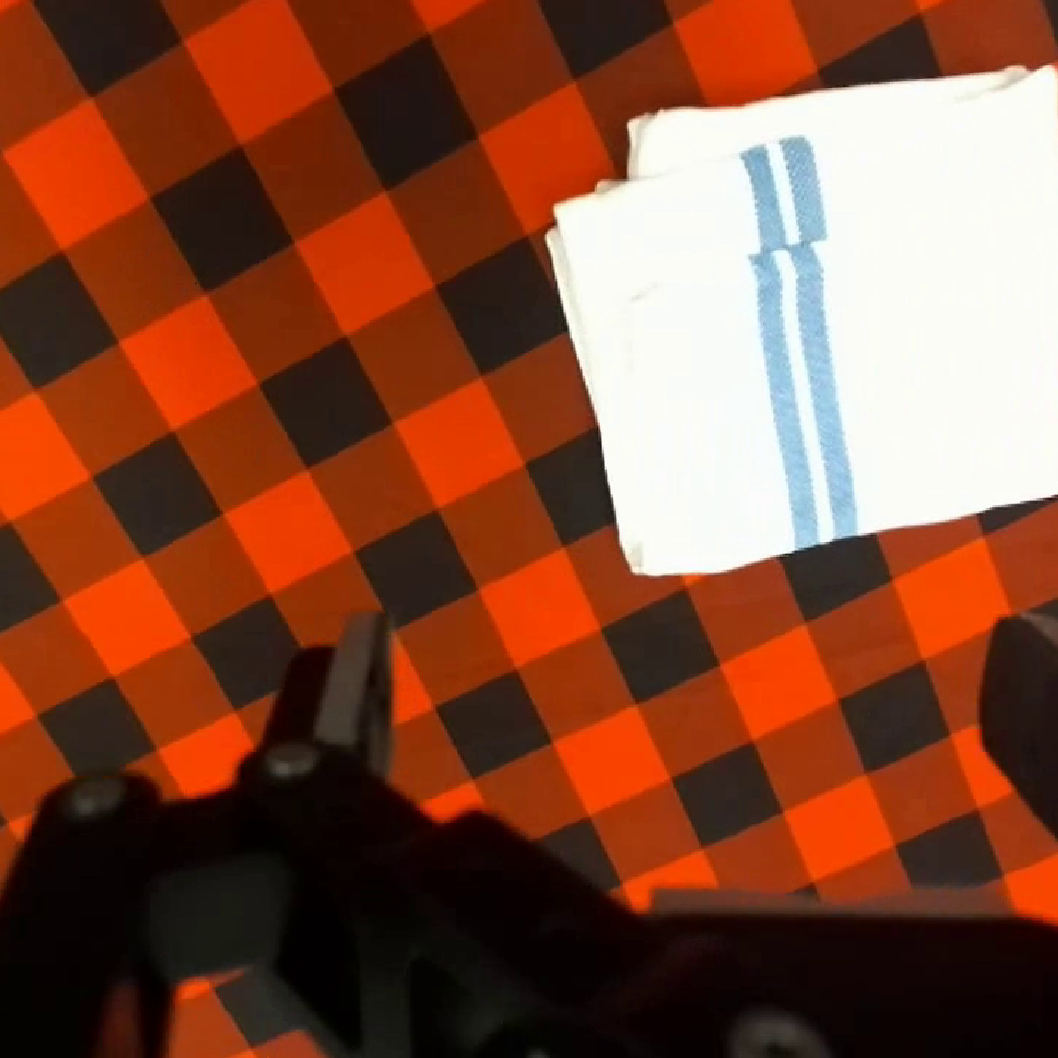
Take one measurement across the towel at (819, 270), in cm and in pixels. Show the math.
Physical size ≈ 15.7 cm
Endpoints: (793, 98), (860, 532)
Size in pixels = sqrt((860 - 793)^2 + (532 - 98)^2) = 439 px
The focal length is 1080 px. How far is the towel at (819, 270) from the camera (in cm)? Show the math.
Distance = focal length * physical size / size in pixels = 1080 * 15.7 / 439 = 38.6 cm
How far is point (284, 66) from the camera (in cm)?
39.5
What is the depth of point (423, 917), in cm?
9.0
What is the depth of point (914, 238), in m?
0.377
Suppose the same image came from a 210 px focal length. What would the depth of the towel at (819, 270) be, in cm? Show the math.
Distance = focal length * physical size / size in pixels = 210 * 15.7 / 439 = 7.5 cm
